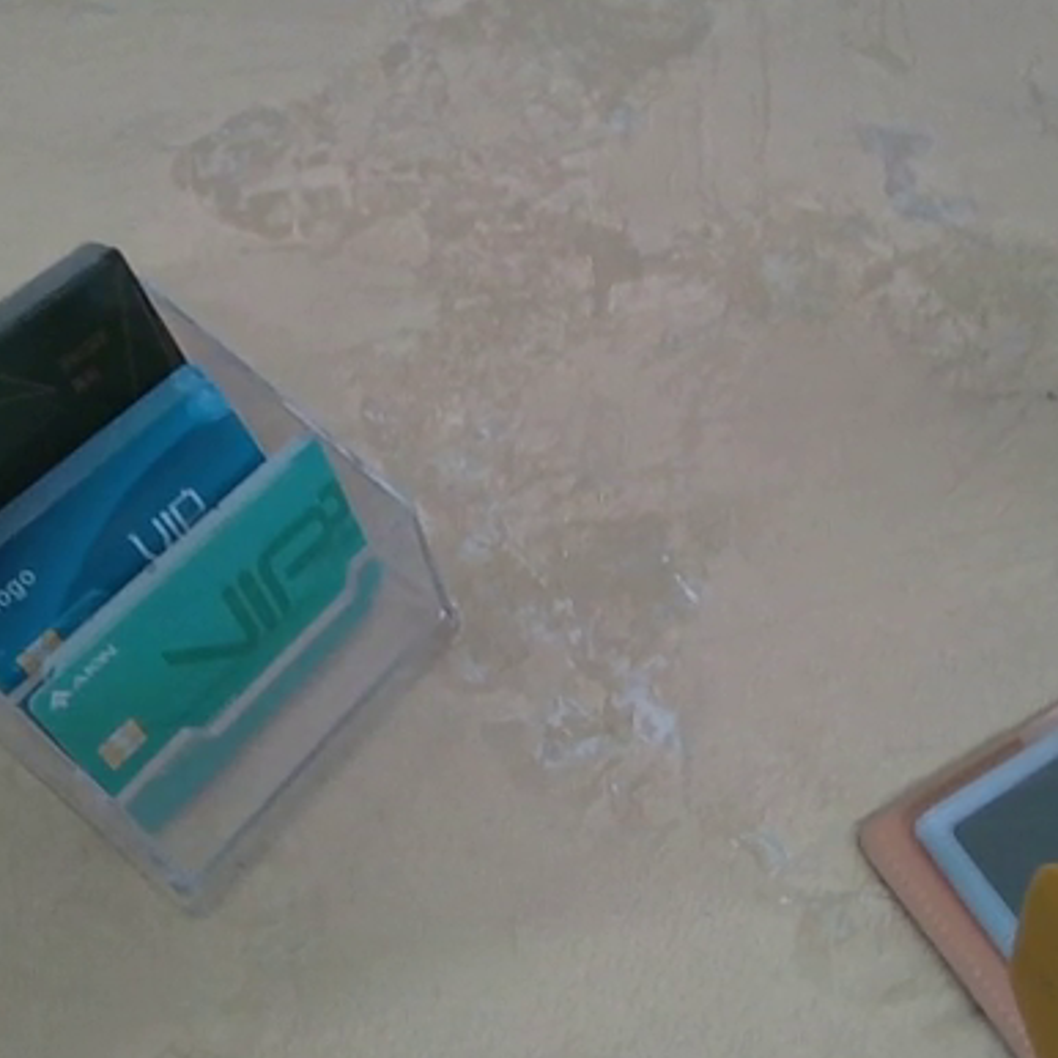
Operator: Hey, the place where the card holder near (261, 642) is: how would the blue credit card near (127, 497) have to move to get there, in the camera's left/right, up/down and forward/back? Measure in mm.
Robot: 30 right; 37 down; 13 forward
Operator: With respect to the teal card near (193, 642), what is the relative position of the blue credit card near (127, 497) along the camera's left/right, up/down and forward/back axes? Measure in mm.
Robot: 17 left; 35 up; 3 forward
